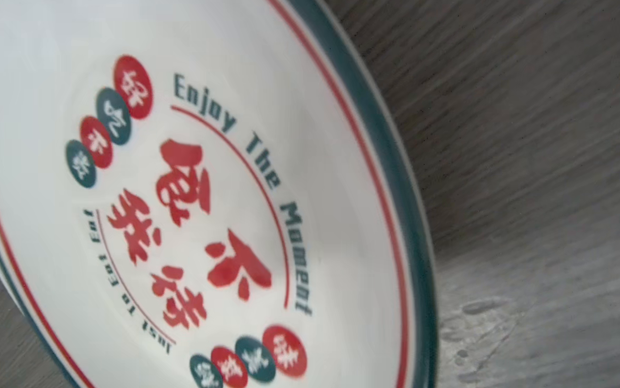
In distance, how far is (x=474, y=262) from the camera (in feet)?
0.37

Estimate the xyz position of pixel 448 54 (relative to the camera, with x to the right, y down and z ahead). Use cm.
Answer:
(3.9, -3.6, 9.8)

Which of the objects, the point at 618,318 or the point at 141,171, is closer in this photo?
the point at 618,318

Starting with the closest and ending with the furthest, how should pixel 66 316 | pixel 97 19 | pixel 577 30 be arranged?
pixel 577 30, pixel 97 19, pixel 66 316

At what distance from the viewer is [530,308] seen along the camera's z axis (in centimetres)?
10.8

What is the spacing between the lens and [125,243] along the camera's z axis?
154 mm

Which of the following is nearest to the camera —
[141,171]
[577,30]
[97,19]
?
[577,30]

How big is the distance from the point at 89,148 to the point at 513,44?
0.488 ft

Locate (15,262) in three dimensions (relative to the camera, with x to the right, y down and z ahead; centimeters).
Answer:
(-14.4, 3.1, 17.7)

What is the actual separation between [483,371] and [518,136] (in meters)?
0.08

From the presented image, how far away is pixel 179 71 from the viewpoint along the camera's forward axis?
10.9 centimetres

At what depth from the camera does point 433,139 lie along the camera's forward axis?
10.7 centimetres

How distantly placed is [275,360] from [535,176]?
10.1cm

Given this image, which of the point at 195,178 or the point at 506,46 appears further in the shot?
the point at 195,178

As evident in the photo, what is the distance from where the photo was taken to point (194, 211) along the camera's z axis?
0.426ft

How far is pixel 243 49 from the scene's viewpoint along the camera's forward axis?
0.09m

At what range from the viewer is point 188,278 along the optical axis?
143 mm

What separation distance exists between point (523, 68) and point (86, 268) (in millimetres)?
189

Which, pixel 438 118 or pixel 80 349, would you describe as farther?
pixel 80 349

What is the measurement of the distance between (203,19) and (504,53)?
79 mm

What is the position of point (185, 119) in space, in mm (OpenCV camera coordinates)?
(-40, -22, 116)

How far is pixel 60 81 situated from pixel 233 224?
80 mm

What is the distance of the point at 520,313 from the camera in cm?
11.0
